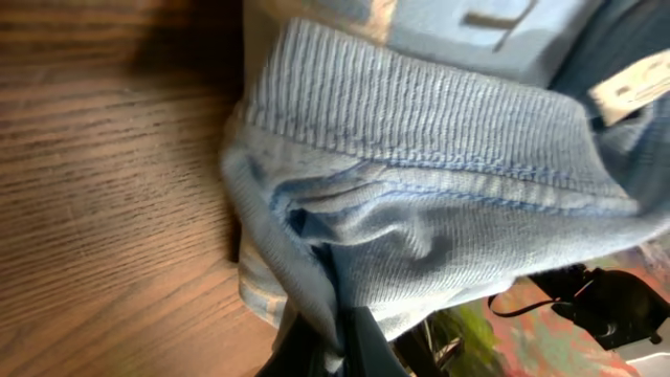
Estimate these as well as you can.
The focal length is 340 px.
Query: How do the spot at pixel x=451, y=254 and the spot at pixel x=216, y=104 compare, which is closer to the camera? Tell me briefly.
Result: Closer: the spot at pixel x=451, y=254
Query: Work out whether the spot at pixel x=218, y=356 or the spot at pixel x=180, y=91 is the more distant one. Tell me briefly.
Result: The spot at pixel x=218, y=356, by depth.
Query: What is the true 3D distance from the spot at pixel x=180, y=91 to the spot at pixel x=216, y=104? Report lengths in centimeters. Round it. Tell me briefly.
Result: Roughly 1 cm.
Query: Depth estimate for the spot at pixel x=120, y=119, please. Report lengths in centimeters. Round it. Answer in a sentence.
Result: Its depth is about 9 cm.
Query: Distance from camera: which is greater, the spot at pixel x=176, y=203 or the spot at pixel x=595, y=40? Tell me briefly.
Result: Probably the spot at pixel x=176, y=203.
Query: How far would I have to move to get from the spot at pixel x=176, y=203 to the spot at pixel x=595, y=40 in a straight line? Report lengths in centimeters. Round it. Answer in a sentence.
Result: The distance is about 13 cm.
